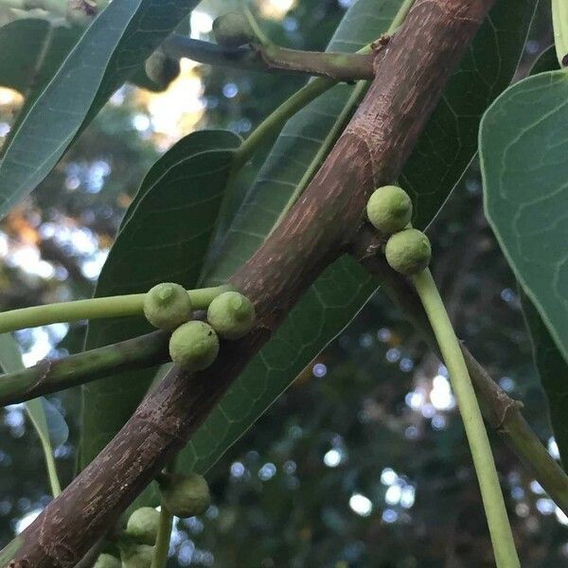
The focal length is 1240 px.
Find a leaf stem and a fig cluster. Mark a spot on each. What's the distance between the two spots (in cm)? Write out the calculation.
Leaf stem: at (470, 422), depth ≈ 26.8 cm
Fig cluster: at (197, 332), depth ≈ 25.7 cm
Difference across the image ≈ 6.1 cm
Depth difference = 26.8 - 25.7 = 1.1 cm
Total distance = √(difference across the image² + depth difference²) = √(6.1² + 1.1²) = 6.2 cm
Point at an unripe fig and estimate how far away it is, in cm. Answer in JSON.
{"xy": [194, 346], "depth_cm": 25.6}
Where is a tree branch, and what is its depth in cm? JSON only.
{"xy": [274, 59], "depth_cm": 34.2}
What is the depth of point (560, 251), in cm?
25.3
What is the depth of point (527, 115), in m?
0.286
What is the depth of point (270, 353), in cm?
39.2
